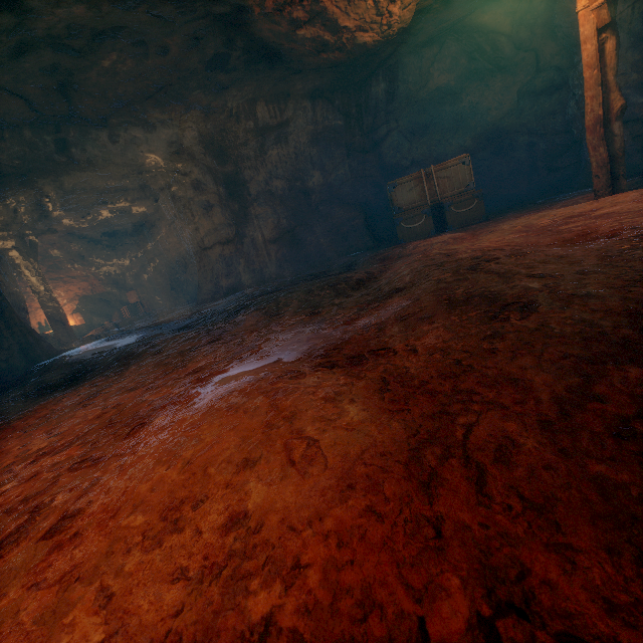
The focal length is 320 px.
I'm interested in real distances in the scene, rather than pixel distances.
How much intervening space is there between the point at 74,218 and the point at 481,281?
15319mm

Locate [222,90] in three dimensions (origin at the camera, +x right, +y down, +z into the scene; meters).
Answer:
(-2.56, -5.96, 8.31)

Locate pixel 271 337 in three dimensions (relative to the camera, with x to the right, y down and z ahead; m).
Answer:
(-0.50, 0.16, 3.21)

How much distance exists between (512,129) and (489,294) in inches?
439

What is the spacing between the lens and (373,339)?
7.27ft

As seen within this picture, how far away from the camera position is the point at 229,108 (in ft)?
30.3

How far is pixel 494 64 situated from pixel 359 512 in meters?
12.6

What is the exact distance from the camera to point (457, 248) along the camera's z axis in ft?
14.3

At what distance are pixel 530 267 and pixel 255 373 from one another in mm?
2317

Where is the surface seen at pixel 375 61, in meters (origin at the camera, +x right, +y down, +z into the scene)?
(1.57, -7.57, 9.37)

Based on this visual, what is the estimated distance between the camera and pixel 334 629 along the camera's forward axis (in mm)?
708

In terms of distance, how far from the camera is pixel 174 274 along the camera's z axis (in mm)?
15188

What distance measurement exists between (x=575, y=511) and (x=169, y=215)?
43.8 ft

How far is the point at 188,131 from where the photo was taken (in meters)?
9.31

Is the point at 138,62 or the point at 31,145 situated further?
the point at 31,145

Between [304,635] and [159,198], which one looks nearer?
[304,635]

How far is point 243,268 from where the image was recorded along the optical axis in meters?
10.5

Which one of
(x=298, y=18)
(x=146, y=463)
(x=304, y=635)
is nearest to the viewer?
(x=304, y=635)

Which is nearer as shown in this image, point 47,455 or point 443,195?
point 47,455

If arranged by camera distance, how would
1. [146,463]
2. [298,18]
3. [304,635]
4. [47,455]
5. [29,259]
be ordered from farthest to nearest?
[29,259] → [298,18] → [47,455] → [146,463] → [304,635]

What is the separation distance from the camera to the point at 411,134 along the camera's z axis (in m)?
11.4

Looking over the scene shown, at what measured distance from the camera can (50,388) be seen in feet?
15.3

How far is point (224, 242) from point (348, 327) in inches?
336
